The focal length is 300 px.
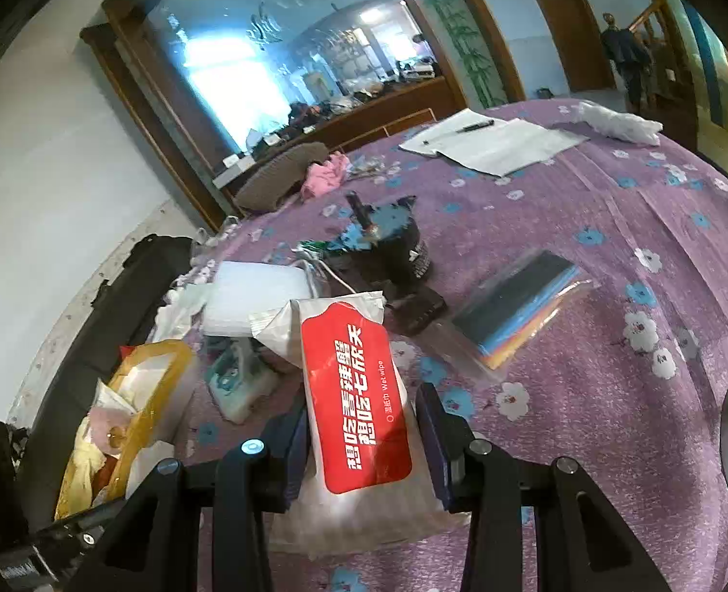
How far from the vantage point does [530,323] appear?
0.452 ft

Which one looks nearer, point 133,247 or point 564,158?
point 564,158

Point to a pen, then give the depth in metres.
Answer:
[476,126], 0.460 metres

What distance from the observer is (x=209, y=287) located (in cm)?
42.7

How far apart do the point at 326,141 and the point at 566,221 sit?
1.109 m

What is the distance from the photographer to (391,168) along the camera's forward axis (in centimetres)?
45.7

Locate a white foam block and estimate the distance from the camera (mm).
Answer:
(254, 295), 174 mm

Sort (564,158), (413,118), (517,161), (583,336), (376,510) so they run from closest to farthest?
1. (376,510)
2. (583,336)
3. (564,158)
4. (517,161)
5. (413,118)

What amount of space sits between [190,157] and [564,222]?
1.750m

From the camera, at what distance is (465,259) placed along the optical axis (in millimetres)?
220

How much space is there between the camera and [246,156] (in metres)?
1.239

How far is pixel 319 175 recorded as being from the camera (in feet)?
1.764

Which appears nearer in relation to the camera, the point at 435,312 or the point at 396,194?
the point at 435,312

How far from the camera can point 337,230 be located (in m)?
0.349

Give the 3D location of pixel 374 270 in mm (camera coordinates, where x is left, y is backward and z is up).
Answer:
(-8, -212, 18)

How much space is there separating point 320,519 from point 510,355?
123mm

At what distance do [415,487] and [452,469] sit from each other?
0.033m

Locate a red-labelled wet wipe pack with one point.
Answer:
[355, 397]

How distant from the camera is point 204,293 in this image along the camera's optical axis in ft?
1.383

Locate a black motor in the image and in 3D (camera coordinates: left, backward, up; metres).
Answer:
(394,237), at (-0.021, -0.198, 0.039)

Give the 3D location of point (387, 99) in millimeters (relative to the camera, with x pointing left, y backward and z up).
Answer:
(-88, -955, 746)
